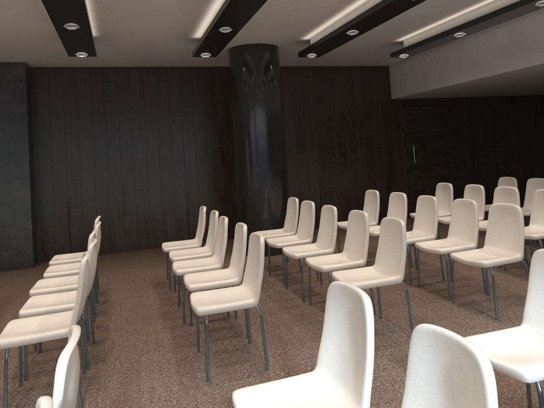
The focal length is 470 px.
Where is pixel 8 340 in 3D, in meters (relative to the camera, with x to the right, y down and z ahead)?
(-1.60, 0.81, 3.00)

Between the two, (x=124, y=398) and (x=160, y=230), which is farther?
(x=160, y=230)

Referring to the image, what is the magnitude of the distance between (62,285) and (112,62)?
14.3 feet

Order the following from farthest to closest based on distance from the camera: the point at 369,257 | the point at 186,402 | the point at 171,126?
the point at 171,126 > the point at 369,257 > the point at 186,402

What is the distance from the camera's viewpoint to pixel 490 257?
4252mm

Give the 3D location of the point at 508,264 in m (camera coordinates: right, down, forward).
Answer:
(2.81, 0.71, 5.73)

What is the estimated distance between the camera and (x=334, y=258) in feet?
15.1

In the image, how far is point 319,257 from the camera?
15.2 ft

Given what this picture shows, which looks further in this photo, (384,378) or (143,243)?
(143,243)

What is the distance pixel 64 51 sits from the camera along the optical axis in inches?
254

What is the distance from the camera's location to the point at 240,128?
6.92 meters

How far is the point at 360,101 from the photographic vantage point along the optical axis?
9238 millimetres

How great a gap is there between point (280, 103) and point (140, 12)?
2724mm

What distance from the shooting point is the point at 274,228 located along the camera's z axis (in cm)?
702

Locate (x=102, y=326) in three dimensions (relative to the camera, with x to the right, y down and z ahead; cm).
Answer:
(-157, 112, 457)

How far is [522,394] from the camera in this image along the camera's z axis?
116 inches

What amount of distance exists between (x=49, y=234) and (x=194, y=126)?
9.67 ft

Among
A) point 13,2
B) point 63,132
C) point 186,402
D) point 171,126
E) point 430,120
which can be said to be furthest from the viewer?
point 430,120

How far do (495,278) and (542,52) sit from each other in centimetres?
311

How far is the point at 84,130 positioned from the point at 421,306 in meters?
5.94

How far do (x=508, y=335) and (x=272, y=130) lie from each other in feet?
15.8

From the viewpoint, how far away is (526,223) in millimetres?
8317

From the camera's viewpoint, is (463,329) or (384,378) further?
(463,329)
